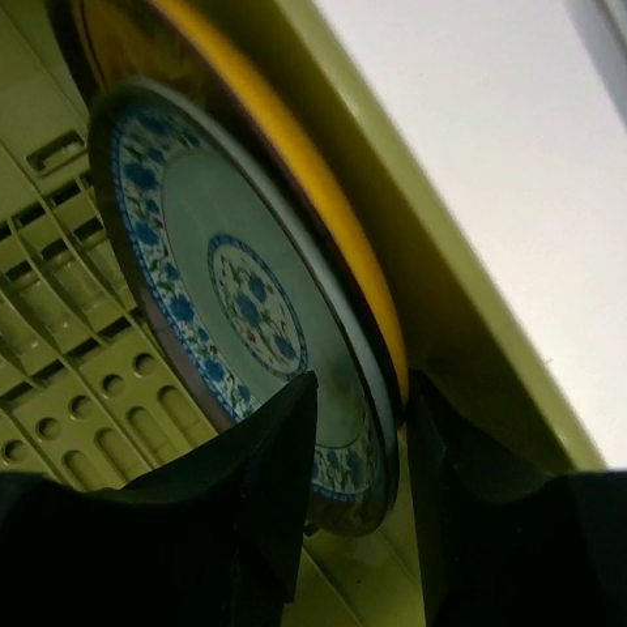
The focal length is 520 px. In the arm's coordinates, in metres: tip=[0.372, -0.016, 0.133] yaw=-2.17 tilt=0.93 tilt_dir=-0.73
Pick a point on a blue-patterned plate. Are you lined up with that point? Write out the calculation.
Blue-patterned plate: pixel (220, 288)
Where the gripper would land if it went straight down: (360, 383)
Error right in the image ≈ -0.044 m
Error up in the image ≈ 0.032 m
Image right, in the arm's axes = (cos(yaw), sin(yaw)) = (cos(-2.17), sin(-2.17)) = (-0.564, -0.826)
Image up, in the arm's axes = (-sin(yaw), cos(yaw)) = (0.826, -0.564)
Move = error right × image right + error up × image up = -0.044 × (-0.564, -0.826) + 0.032 × (0.826, -0.564) = (0.051, 0.018) m
New position = tip + move = (0.372, -0.016) + (0.051, 0.018) = (0.423, 0.002) m
Length of the move = √(0.051² + 0.018²) = 0.054 m
Lined up (within 0.02 m)? 0.054 ≥ 0.02, so no
